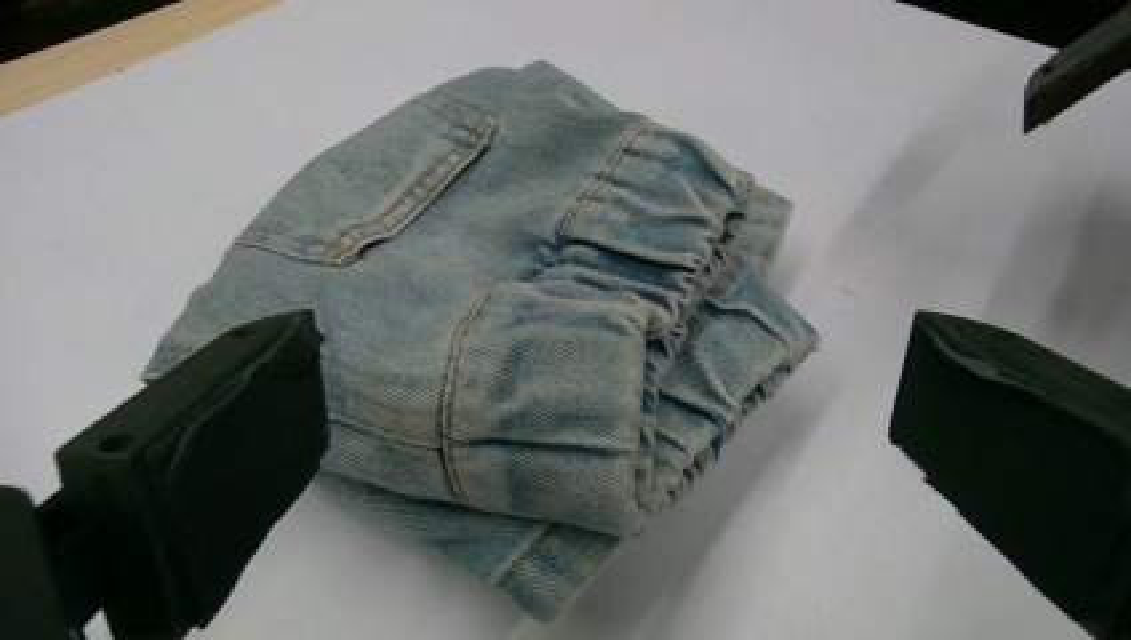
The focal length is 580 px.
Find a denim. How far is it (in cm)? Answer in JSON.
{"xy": [521, 244], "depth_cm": 19.3}
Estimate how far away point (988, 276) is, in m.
0.251
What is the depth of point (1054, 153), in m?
0.305
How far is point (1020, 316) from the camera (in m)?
0.238
